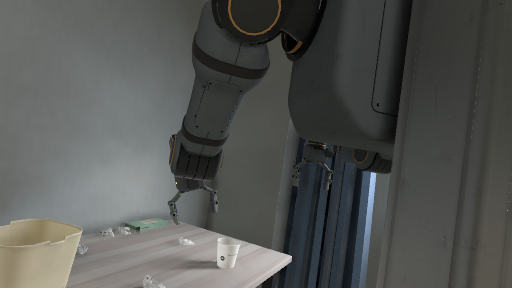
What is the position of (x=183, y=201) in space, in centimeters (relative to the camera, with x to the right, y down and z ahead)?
(-35.3, 28.0, 144.9)

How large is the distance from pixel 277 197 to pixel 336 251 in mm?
373

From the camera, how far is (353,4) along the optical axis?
303 mm

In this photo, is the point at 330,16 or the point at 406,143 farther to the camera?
the point at 330,16

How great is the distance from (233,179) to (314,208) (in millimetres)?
448

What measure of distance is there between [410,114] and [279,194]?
4.001 feet

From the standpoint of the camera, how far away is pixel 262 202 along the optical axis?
1491 millimetres

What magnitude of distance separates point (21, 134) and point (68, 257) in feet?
1.35

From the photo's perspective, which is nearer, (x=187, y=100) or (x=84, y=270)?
(x=84, y=270)

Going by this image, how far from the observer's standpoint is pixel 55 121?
2.935ft

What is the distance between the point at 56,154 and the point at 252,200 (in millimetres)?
887

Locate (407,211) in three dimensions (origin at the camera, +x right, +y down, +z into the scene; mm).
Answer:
(130, 58, 255)

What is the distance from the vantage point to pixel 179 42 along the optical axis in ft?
4.28

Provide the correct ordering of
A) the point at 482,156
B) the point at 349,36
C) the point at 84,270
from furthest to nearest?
the point at 84,270
the point at 349,36
the point at 482,156

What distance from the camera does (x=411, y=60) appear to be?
27.7 cm

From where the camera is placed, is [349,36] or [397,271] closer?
[397,271]

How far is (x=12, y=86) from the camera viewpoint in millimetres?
791

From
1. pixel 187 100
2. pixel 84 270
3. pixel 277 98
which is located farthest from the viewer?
pixel 277 98

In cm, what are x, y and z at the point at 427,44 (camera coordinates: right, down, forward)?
(15.1, -8.8, 26.2)

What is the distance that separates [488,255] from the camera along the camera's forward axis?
20.1 cm

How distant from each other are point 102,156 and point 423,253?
1051 millimetres

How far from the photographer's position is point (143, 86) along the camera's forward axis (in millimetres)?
1163

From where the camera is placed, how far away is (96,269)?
76.8 centimetres
